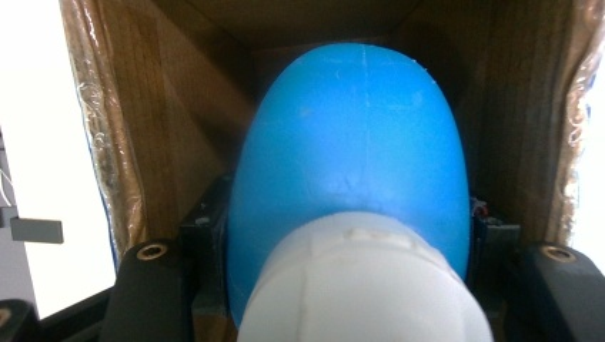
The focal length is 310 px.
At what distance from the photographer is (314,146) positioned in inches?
2.57

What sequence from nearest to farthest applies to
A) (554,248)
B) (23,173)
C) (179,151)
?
(554,248) → (179,151) → (23,173)

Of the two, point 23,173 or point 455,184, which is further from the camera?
point 23,173

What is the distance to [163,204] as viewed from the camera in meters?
0.074

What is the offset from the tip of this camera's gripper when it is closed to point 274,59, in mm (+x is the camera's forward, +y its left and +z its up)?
(87, 28, 79)

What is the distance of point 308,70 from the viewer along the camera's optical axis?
0.071 meters

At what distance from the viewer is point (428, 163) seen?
0.068 m

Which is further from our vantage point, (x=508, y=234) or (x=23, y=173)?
(x=23, y=173)

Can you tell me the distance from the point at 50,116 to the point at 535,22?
301mm

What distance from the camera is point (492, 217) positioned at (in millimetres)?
71

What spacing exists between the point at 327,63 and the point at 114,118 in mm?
49

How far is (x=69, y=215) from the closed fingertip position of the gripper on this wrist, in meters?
0.249

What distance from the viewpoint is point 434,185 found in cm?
6.8

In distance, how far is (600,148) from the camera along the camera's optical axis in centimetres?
21.6

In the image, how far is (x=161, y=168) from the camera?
78 mm

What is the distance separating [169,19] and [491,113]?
92 mm

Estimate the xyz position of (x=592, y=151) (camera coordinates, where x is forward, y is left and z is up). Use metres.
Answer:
(0.217, -0.206, 0.014)

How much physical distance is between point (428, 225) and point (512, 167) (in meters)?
0.023

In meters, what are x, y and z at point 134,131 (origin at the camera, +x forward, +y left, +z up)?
(0.075, 0.041, 0.010)

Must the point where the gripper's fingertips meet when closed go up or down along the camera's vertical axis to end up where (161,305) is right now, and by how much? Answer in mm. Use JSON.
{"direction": "down", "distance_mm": 17}

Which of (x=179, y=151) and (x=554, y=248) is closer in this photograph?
(x=554, y=248)

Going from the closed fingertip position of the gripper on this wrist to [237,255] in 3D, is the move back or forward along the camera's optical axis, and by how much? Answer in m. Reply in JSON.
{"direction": "back", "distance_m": 0.039}

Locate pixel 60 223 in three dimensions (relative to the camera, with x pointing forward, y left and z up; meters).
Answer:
(0.254, 0.200, -0.043)

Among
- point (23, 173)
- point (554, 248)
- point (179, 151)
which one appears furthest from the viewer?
point (23, 173)

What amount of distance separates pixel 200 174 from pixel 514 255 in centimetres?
8.4

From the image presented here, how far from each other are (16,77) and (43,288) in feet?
0.584

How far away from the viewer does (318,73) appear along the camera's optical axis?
0.070 meters
